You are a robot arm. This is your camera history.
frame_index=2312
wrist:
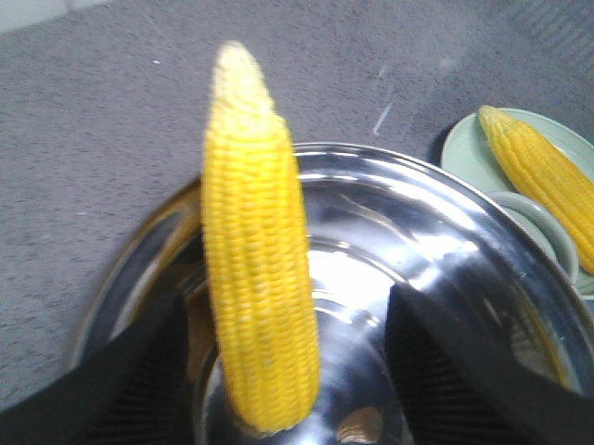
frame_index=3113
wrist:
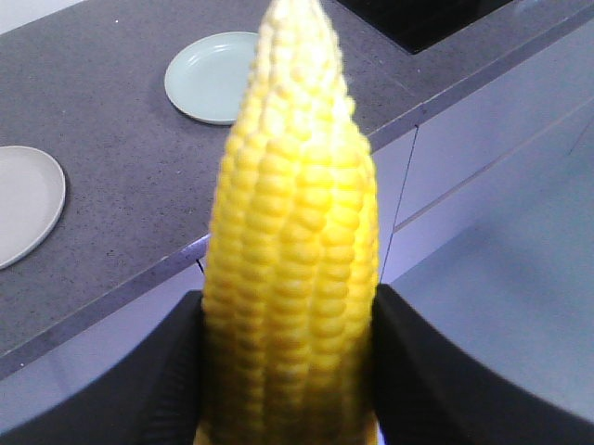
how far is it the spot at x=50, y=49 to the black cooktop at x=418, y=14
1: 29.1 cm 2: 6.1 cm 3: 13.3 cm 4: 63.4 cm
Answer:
4
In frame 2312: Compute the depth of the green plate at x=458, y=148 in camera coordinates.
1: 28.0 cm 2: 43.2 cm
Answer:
2
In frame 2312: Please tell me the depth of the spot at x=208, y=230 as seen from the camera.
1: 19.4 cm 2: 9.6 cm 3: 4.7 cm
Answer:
1
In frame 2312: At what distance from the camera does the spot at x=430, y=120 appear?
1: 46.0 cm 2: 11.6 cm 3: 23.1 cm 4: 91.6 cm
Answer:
1
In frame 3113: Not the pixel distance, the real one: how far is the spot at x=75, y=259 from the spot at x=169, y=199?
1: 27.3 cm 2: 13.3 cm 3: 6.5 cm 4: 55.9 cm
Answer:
2
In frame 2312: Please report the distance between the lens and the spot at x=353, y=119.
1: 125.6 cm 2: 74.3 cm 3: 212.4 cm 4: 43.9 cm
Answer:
4
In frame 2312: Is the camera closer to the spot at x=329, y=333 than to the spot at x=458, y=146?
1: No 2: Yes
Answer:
2
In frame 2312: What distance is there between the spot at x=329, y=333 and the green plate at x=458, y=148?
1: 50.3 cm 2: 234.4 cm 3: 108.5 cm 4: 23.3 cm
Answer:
4
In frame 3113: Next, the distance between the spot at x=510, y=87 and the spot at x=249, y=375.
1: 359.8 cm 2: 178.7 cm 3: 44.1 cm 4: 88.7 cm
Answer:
4
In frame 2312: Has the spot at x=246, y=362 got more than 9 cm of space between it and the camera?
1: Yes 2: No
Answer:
1
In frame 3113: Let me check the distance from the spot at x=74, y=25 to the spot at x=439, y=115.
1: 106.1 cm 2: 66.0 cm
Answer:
2
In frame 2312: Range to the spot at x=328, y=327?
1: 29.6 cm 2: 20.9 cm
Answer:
1
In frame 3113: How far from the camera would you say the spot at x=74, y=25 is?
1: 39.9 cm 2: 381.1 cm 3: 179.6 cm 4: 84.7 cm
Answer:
4
